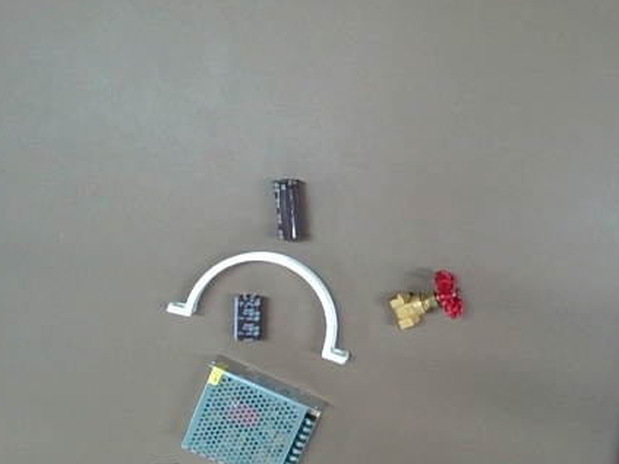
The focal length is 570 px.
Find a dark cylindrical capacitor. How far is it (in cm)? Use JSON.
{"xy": [287, 189], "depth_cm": 58.7}
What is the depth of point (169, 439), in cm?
64.7
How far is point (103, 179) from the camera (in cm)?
60.4
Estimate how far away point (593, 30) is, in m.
0.58
